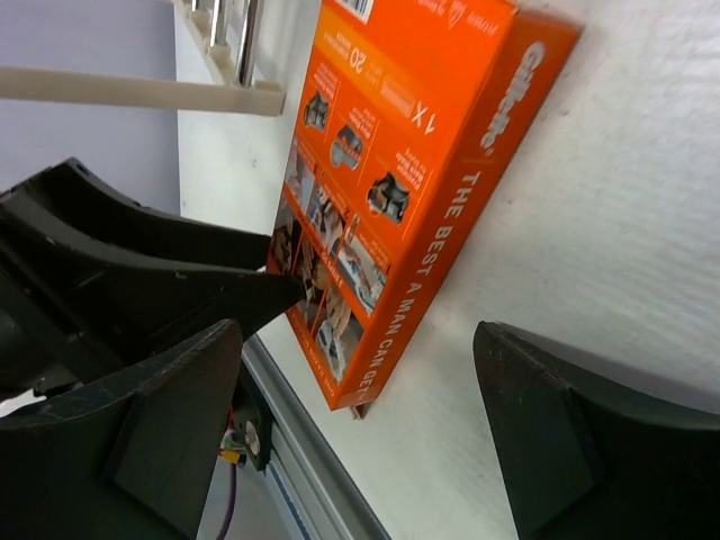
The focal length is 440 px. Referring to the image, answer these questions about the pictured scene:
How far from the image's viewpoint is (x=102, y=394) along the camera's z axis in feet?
0.273

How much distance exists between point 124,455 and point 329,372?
12.8 cm

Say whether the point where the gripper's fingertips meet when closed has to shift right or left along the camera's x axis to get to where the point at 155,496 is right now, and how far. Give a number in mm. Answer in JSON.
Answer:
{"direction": "left", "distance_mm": 38}

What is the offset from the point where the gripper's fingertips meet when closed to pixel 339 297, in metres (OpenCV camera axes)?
(-0.005, -0.007, 0.037)

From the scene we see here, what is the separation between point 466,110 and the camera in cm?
11.6

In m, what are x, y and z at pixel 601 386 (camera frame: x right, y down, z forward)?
(0.048, 0.023, 0.086)

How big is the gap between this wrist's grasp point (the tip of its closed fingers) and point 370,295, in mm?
20

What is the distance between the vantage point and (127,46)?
0.530 meters

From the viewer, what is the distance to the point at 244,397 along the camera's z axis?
392 millimetres

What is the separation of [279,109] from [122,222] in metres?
0.115

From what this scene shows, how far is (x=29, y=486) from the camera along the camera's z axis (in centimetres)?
5.8

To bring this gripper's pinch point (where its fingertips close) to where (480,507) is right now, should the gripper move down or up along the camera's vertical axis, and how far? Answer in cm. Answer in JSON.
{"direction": "down", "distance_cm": 7.0}

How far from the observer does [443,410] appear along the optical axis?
0.575 feet

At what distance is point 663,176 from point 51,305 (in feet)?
0.679

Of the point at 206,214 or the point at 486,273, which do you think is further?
the point at 206,214

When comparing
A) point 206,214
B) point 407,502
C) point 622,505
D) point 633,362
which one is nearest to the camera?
point 622,505

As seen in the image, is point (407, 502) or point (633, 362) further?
point (407, 502)

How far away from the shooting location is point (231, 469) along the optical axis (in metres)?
0.468

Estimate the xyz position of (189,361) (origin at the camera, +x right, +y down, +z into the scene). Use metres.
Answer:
(-0.040, 0.022, 0.106)

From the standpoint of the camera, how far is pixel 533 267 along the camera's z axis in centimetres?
13.2

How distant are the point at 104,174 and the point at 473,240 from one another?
0.573m

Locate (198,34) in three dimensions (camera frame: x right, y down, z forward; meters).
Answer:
(-0.109, -0.161, 0.301)

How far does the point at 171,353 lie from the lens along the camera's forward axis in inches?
4.31

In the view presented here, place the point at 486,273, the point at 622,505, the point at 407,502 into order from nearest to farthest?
1. the point at 622,505
2. the point at 486,273
3. the point at 407,502

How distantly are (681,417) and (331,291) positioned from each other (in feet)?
0.458

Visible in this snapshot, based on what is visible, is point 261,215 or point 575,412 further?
point 261,215

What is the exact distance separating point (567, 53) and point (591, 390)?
0.085 metres
